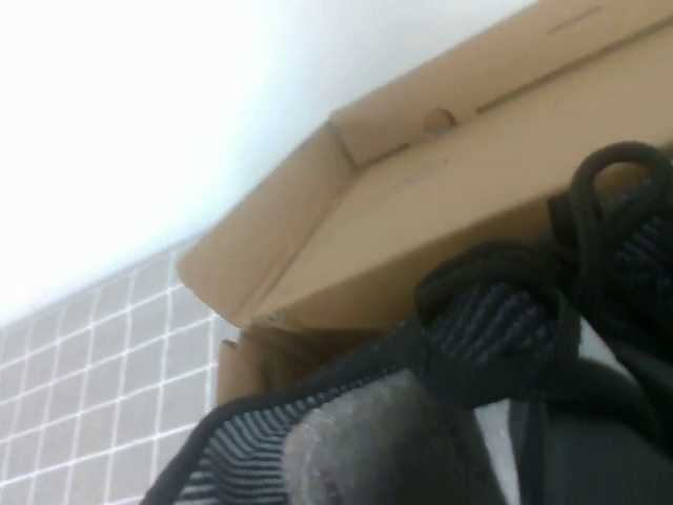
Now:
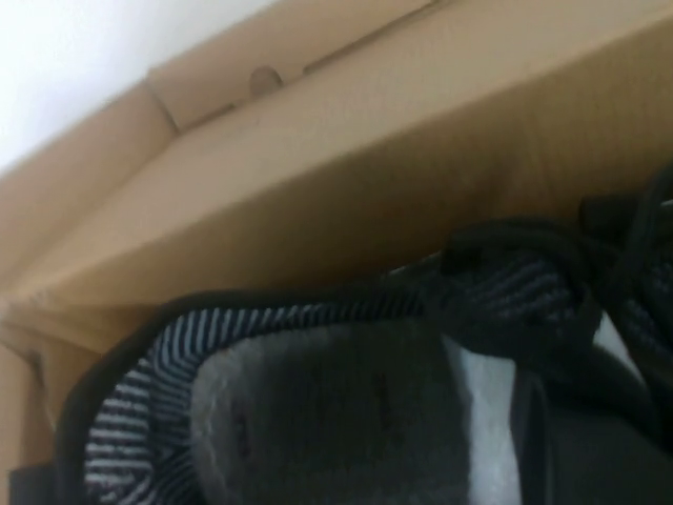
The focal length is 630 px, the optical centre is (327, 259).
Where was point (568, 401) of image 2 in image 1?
on the gripper
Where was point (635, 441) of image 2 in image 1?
on the gripper
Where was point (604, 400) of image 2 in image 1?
on the gripper
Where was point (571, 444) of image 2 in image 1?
on the gripper
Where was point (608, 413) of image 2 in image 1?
on the gripper
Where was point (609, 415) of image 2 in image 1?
on the gripper
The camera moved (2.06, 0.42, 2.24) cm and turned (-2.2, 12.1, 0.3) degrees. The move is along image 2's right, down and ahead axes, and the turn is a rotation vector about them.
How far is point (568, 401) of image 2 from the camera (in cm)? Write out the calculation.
Same point in image 1: it moves with the camera, so can't triangulate
Estimated depth ≈ 9.1 cm
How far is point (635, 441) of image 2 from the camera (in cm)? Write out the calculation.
Same point in image 1: it moves with the camera, so can't triangulate
Estimated depth ≈ 7.9 cm
